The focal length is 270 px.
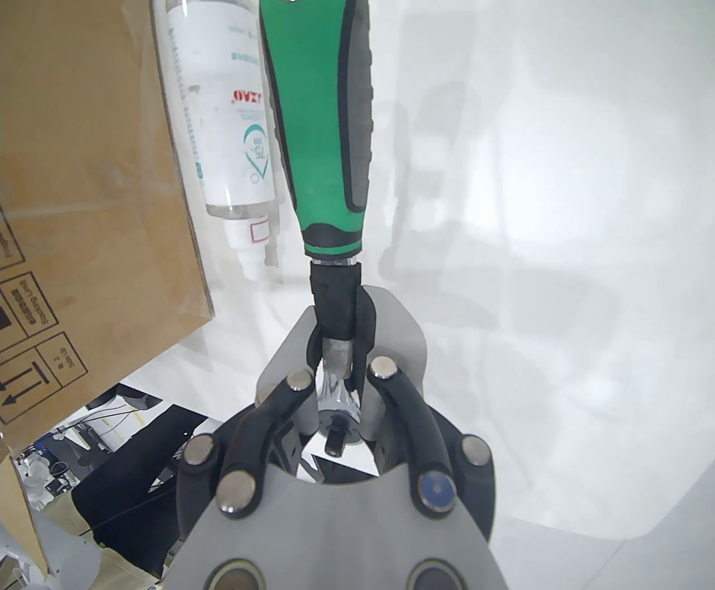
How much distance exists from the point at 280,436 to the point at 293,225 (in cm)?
14.0

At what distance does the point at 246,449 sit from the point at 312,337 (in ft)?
0.136

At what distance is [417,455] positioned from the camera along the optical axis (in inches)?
2.59

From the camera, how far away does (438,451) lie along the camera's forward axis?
6.7cm

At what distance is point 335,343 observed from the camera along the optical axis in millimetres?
103

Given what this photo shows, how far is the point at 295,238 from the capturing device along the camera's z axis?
18.6 cm

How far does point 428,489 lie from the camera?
0.200ft

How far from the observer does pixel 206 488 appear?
6.2 centimetres

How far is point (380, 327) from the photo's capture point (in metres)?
0.092

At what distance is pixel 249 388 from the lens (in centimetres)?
29.7

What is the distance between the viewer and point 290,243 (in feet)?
0.618

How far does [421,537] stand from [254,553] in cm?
3.6

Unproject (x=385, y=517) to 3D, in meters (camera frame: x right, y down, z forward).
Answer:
(0.008, 0.051, 0.060)

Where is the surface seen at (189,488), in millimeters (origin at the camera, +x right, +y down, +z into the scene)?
(-39, 47, 63)

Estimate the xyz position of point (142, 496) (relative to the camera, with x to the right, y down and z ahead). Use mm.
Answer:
(-615, 596, 750)

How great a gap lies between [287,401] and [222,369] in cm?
26.7

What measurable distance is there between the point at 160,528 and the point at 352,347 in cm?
104.7
